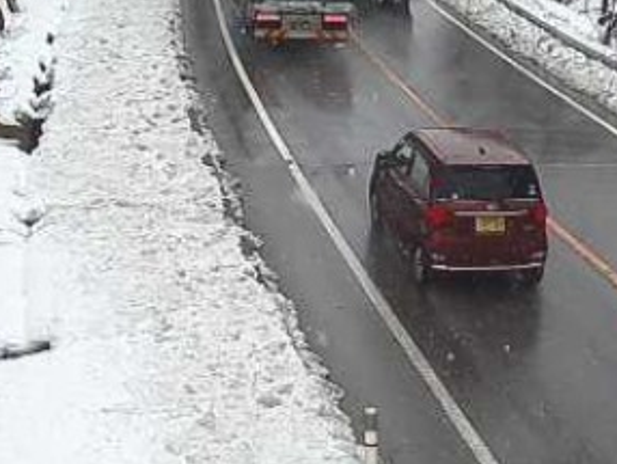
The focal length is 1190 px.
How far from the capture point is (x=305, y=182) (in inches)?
694

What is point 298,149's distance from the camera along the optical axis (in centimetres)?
1931

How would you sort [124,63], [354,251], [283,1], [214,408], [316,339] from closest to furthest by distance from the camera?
1. [214,408]
2. [316,339]
3. [354,251]
4. [124,63]
5. [283,1]

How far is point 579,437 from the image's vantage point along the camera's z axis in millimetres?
10520

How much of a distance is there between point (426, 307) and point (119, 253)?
3536 mm

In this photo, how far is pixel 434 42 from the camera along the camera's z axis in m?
28.5

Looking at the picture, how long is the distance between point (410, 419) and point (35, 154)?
8.46 meters

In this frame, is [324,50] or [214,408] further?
[324,50]

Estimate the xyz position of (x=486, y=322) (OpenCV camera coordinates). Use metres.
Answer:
(1.95, 0.99, 12.96)

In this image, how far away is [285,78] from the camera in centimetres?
2423

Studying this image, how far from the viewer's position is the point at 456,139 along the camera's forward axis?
14.5m

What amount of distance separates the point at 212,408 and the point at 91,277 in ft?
10.9

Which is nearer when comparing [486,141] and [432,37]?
[486,141]

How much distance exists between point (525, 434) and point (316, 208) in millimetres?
6562

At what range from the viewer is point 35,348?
11.4 meters

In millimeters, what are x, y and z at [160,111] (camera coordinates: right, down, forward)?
(-2348, -1937, 19336)

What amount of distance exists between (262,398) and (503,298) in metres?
4.09

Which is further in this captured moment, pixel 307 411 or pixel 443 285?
pixel 443 285

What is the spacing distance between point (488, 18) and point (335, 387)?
2084 cm

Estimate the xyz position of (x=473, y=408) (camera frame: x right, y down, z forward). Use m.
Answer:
(1.54, 1.65, 11.06)

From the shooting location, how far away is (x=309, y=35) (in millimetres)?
26804

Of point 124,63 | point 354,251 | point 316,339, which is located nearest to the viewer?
point 316,339

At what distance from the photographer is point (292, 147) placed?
63.7 ft
